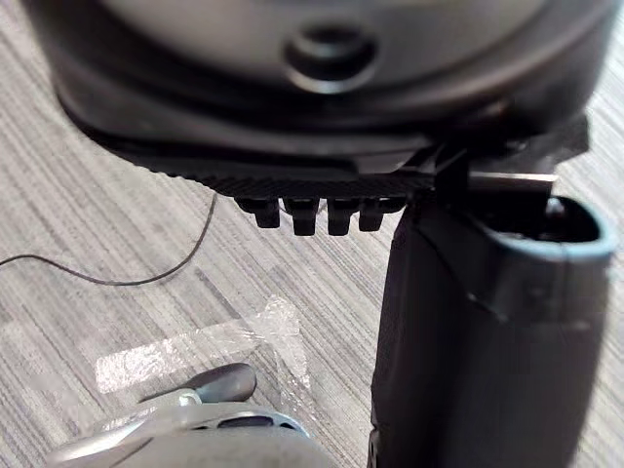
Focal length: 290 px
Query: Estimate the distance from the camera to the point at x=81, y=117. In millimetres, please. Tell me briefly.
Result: About 51 millimeters.
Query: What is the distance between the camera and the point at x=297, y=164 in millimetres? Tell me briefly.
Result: Close to 53 millimeters.
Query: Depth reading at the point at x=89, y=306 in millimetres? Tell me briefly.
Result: Estimated at 556 millimeters.
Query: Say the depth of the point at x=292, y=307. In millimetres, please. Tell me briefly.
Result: I'd estimate 585 millimeters.
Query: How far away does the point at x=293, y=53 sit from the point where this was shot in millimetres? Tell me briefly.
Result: Depth: 40 millimeters.
